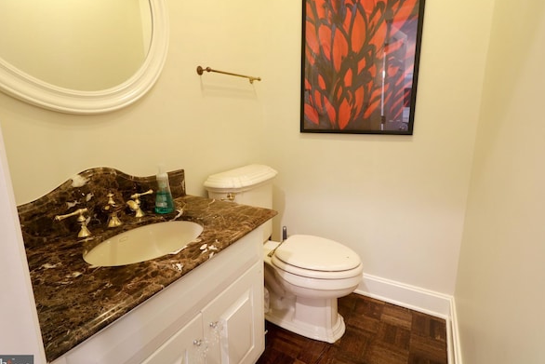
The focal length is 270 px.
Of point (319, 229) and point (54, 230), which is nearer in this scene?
point (54, 230)

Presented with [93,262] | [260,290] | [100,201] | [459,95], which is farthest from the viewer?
[459,95]

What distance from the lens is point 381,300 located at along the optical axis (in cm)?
186

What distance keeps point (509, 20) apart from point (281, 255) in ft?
4.46

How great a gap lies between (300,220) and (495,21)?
1.52 metres

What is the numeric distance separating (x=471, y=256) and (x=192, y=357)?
1232mm

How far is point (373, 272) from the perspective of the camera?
1.88 metres

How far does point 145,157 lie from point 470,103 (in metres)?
1.63

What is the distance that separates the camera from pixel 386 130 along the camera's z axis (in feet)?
5.38

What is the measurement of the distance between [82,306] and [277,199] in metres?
1.59

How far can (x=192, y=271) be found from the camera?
793mm

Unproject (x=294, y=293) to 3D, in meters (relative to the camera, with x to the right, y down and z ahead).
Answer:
(0.11, 0.59, 1.47)

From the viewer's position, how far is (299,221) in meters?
2.06

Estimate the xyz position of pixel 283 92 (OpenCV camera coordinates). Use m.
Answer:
(0.07, -0.63, 1.91)

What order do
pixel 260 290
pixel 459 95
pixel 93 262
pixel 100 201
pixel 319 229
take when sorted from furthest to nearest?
pixel 319 229
pixel 459 95
pixel 260 290
pixel 100 201
pixel 93 262

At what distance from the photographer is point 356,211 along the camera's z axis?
184cm

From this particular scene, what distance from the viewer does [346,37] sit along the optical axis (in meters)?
1.64

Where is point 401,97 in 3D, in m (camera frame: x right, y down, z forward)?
(0.74, -0.49, 1.57)

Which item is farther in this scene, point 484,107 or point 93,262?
point 484,107

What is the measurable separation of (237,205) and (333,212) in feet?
3.02

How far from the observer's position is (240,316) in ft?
3.47

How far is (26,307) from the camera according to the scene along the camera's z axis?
0.34 m

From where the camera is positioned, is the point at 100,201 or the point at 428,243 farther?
the point at 428,243
